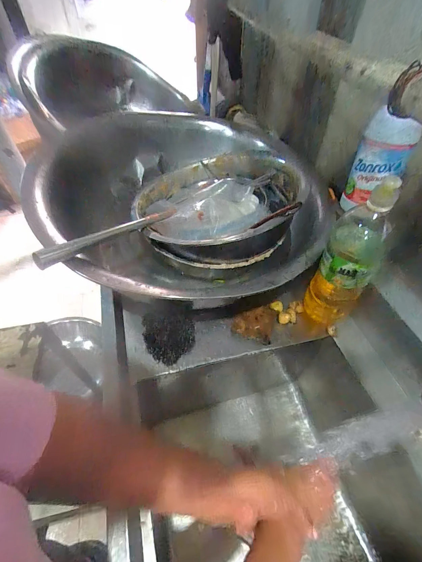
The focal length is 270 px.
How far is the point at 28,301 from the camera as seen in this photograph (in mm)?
2005

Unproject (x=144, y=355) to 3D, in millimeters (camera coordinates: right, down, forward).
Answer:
(-120, 134, 490)

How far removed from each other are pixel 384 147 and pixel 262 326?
0.397 metres

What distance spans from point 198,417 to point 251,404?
0.452 ft

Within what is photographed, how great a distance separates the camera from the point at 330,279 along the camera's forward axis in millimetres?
466

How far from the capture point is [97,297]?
209.4 cm

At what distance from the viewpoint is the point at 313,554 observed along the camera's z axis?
52.4 cm

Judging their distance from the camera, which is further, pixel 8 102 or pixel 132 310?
pixel 8 102

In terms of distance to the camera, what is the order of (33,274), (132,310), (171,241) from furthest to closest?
1. (33,274)
2. (132,310)
3. (171,241)

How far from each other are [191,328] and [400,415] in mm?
399

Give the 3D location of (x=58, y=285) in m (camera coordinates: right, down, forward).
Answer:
(-1.134, 0.036, 2.022)

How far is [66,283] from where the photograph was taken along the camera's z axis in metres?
2.023

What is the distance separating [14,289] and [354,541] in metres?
2.255

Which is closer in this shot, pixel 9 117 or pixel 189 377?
pixel 189 377

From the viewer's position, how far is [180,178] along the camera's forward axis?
2.325 ft

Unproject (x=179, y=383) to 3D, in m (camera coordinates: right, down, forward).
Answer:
(-0.075, 0.243, 0.646)

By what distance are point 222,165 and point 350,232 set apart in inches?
15.03

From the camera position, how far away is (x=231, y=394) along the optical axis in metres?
0.684

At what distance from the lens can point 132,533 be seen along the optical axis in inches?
13.06

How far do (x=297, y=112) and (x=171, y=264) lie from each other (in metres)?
0.621

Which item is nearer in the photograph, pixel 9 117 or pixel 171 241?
pixel 171 241

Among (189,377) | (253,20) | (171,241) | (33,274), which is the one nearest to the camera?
(171,241)

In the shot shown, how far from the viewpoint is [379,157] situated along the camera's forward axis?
49.8 centimetres
